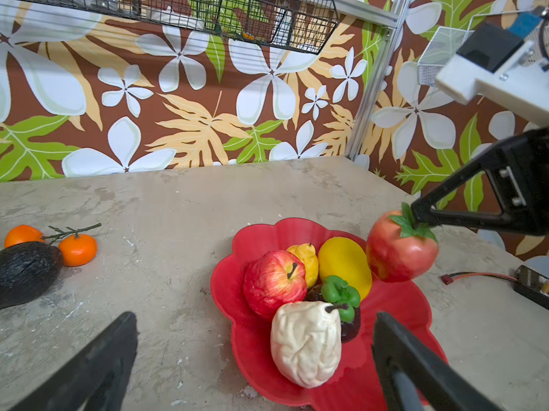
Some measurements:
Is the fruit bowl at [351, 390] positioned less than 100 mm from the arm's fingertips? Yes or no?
no
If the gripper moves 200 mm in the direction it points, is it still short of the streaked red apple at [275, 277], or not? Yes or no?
no
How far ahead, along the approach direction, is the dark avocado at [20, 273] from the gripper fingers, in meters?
0.130 m along the approach axis.
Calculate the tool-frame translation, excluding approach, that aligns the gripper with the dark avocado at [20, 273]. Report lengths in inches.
Shift 9.2 in left and 3.9 in down.
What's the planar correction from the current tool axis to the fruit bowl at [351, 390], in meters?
It's 0.095 m right and 0.185 m down.
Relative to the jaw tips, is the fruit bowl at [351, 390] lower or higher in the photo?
The fruit bowl at [351, 390] is lower in the photo.
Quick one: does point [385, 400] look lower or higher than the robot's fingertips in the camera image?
Point [385, 400] is lower in the camera image.
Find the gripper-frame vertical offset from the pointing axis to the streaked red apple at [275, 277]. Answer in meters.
Shift 0.110 m down.
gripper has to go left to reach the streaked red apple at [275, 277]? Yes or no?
no
